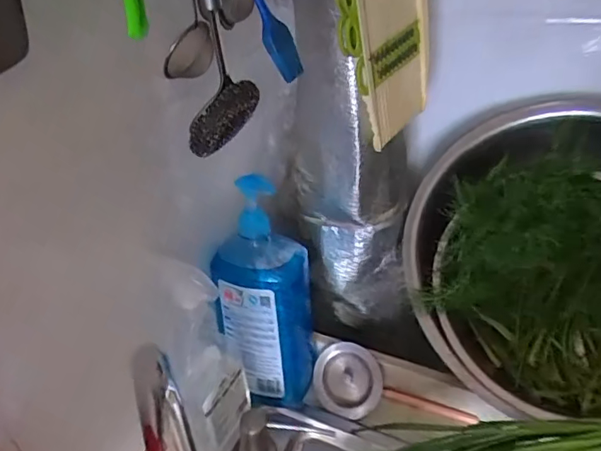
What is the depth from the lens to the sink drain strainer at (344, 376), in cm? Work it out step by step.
Edge pixels: (348, 342), (348, 419)
Real span across the view ≈ 9.6 cm
Apparent span = 419 - 342 = 77 px
Focal length ≈ 510 px
Distance = focal length · real span / apparent span = 510 · 9.6 / 77 = 63.6 cm
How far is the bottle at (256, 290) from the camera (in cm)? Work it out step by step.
Edge pixels: (253, 173), (268, 404)
Real span across the view ≈ 27.1 cm
Apparent span = √((268 - 253)² + (404 - 173)²) = 231 px
Distance = focal length · real span / apparent span = 510 · 27.1 / 231 = 59.8 cm
